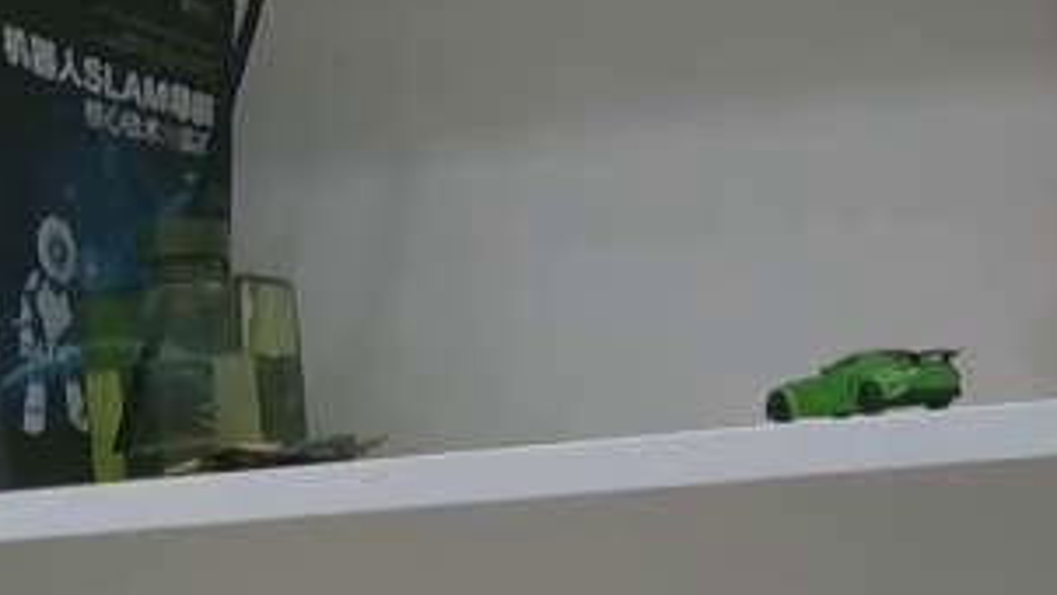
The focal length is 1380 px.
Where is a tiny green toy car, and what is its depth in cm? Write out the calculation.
Pixel: (883, 379)
Edges: (776, 391), (961, 374)
Apparent span = sqrt((961 - 776)^2 + (391 - 374)^2) = 186 px
Physical span: about 7.3 cm
Depth = focal length * physical span / apparent span = 1380 * 7.3 / 186 = 54.2 cm
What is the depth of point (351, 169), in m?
0.73
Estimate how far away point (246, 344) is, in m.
0.61
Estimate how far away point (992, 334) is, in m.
0.67
